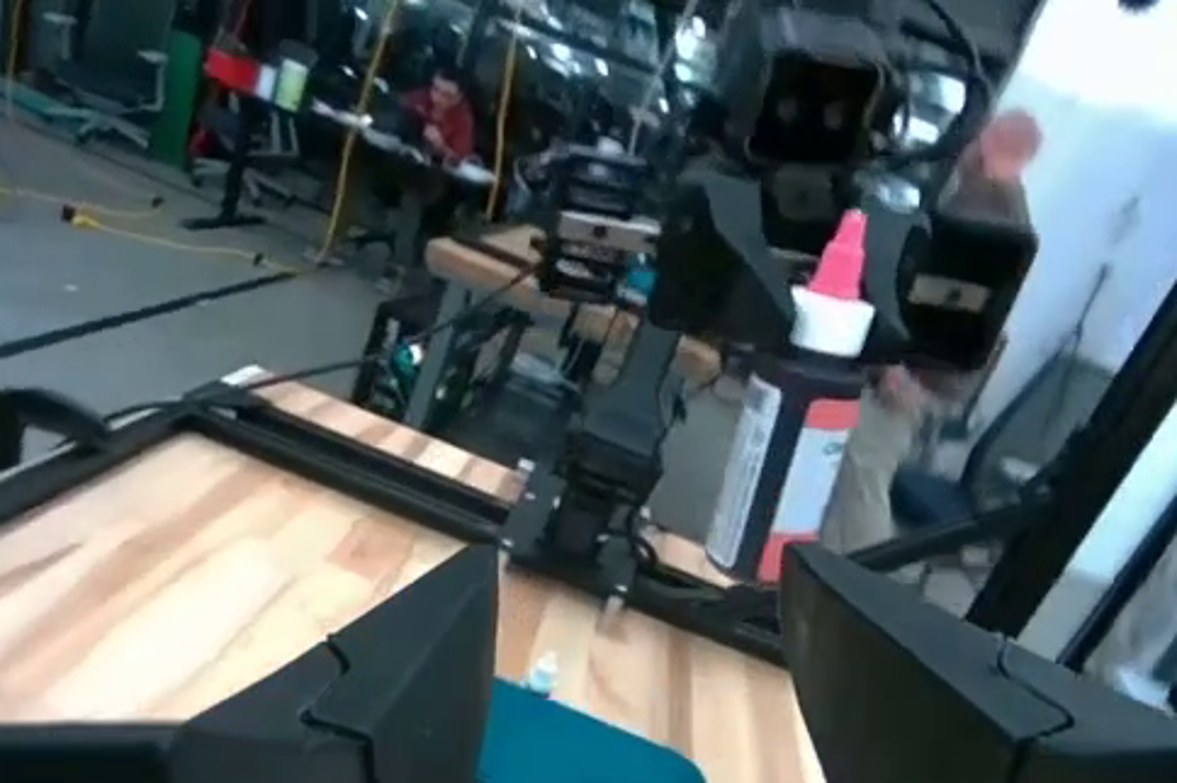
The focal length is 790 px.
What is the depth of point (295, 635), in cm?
52.1
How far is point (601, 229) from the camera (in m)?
0.298
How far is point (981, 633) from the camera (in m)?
0.077
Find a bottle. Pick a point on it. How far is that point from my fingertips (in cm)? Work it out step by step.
Where the fingertips would meet: pixel (647, 583), depth ~ 11.0 cm
Bottle: pixel (803, 385), depth ~ 23.6 cm
Ahead = object depth - fingertip depth = 23.6 - 11.0 = 12.6 cm
Right of the fingertips ~ 5.9 cm
Down from the fingertips ~ -3.7 cm
Total distance = sqrt(ahead**2 + right**2 + down**2) = sqrt(12.6**2 + 5.9**2 + (-3.7)**2) = 14.4 cm
